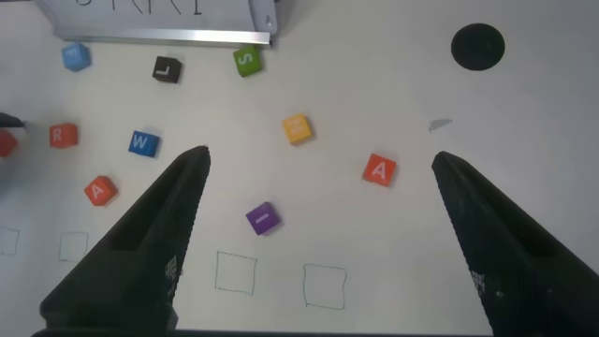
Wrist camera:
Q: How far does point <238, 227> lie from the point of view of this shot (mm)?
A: Looks like 381mm.
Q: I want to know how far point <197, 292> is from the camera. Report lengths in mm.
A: It's 379mm away.
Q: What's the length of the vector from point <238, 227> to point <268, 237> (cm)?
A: Roughly 4.0cm in a straight line.
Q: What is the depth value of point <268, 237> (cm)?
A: It's about 37.4cm away.
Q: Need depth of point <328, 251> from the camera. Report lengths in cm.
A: 36.1cm or so.
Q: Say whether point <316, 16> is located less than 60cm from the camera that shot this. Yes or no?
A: yes
